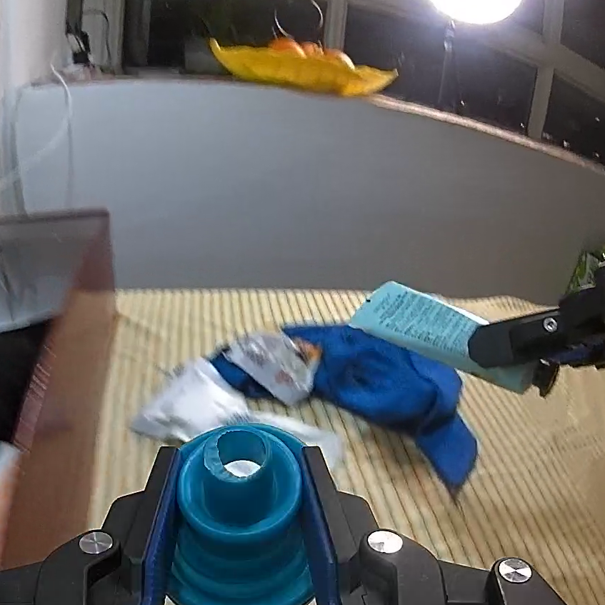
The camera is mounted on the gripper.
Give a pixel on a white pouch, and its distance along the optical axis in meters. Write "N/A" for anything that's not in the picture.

178,403, 0.28 m

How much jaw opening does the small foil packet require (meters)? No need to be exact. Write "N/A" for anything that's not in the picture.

0.04

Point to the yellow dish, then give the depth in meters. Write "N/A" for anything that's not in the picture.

299,64, 0.53 m

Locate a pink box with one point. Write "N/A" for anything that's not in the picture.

N/A

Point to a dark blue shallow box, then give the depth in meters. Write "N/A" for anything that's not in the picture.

N/A

